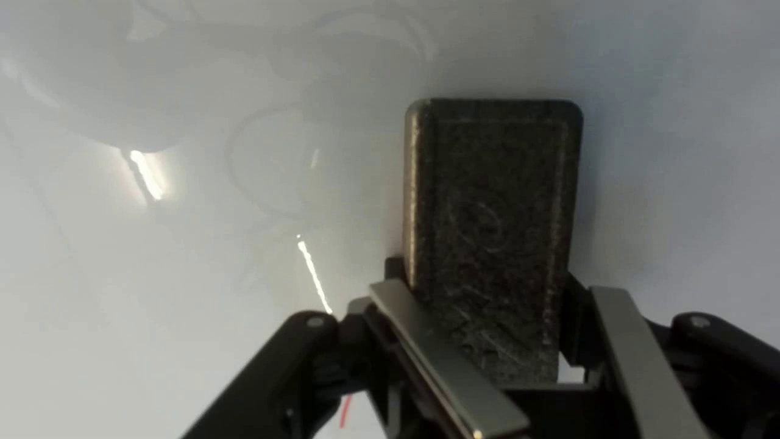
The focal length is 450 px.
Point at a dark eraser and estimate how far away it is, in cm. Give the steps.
Position in the image: (491, 148)
Edges: (404, 239), (569, 243)
Span in pixels = √((569 - 404)² + (243 - 239)²) = 165 px
True span ≈ 5.0 cm
Depth = focal length × true span / span in pixels = 450 × 5.0 / 165 = 13.6 cm
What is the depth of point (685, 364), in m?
0.112
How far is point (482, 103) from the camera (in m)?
0.127
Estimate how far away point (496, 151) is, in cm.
12.9
